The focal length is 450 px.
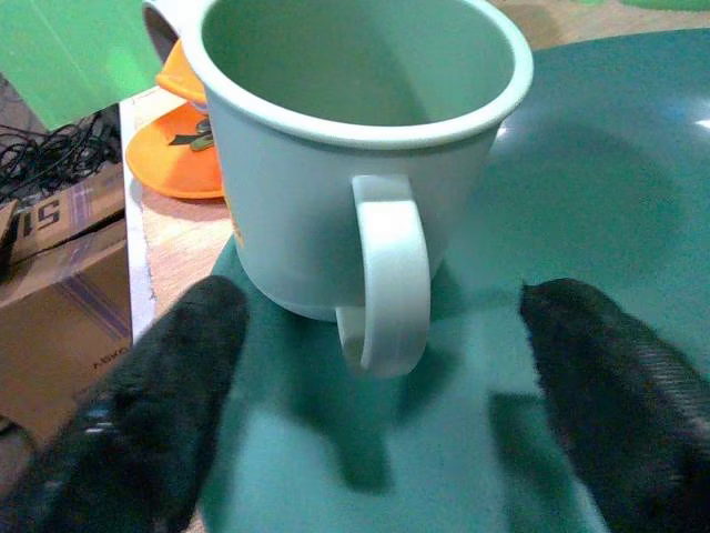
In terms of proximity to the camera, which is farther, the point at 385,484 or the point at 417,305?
the point at 385,484

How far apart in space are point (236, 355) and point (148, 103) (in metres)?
0.434

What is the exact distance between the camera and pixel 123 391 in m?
0.062

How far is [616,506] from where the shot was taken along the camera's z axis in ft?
0.219

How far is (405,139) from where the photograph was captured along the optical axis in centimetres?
8.2

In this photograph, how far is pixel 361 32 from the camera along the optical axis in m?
0.134

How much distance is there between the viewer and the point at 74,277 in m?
0.641

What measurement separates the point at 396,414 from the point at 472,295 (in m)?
0.048

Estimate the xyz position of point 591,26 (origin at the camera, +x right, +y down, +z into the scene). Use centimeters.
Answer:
(14.1, -14.0, 26.7)

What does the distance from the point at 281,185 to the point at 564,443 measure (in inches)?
2.90

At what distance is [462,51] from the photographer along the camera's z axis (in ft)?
0.406

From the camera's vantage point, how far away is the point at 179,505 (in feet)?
0.223

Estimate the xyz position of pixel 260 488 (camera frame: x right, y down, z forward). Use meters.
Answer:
(-0.025, 0.061, 0.120)

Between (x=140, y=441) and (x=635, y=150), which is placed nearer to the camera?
(x=140, y=441)

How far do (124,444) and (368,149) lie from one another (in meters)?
0.061

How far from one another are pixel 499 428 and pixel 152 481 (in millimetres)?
90

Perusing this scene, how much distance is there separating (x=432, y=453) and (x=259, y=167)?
87 millimetres

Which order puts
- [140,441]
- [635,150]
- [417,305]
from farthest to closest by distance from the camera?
[635,150]
[417,305]
[140,441]

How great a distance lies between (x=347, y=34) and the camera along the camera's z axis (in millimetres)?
134

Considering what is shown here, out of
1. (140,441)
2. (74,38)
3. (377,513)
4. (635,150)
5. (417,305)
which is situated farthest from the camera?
(74,38)

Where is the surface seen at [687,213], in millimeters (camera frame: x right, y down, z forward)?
(117, -17, 158)

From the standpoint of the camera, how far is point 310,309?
130 millimetres

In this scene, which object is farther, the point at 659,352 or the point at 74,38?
the point at 74,38
